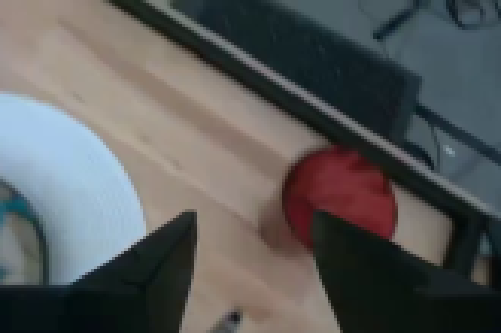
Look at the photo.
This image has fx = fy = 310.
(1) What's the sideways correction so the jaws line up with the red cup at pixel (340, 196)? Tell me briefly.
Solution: Just about 3.0 inches to the right.
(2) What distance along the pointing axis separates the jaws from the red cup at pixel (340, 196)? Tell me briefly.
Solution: The red cup at pixel (340, 196): 4.3 inches.
